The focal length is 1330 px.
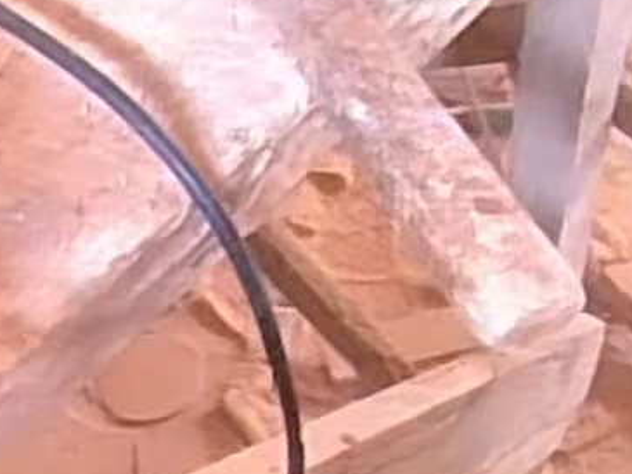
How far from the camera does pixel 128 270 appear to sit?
414 millimetres

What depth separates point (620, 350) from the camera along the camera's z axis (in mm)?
1281

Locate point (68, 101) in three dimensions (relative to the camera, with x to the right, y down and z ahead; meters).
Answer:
(-0.086, -0.047, 0.456)

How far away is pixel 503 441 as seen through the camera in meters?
0.85

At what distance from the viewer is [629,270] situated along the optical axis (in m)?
1.29

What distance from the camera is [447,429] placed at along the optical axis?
730mm

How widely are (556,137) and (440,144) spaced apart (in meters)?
0.38

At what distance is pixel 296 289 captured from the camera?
3.515 ft

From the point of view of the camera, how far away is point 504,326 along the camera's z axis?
0.38 meters

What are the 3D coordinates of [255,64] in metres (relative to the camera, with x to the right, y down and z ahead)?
(-0.022, -0.062, 0.473)

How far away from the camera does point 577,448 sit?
47.45 inches

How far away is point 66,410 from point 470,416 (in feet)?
1.86

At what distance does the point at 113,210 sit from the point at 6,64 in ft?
0.28

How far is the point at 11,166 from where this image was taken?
0.43 m

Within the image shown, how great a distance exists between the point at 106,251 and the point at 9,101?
0.08m

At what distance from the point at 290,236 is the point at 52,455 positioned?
0.32 m

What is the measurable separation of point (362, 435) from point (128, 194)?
0.23 m

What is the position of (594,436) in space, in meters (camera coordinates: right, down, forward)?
(0.248, 0.178, 1.215)

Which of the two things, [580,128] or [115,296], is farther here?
[580,128]
